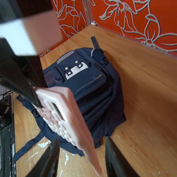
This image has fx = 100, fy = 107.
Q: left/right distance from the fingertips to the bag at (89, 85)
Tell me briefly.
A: Around 2.8 centimetres to the right.
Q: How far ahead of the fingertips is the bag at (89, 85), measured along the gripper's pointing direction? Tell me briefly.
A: Close to 23.4 centimetres.
